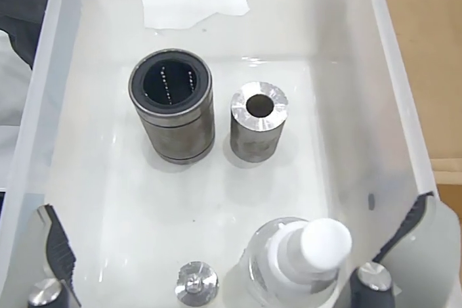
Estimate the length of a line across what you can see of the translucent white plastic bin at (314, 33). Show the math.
True size ≈ 19.6 cm
Opposite edges: (15, 153), (431, 172)
Size in pixels = √((431 − 15)² + (172 − 153)²) = 416 px
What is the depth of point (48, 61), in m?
0.166
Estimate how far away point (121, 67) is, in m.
0.280
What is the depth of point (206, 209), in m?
0.239
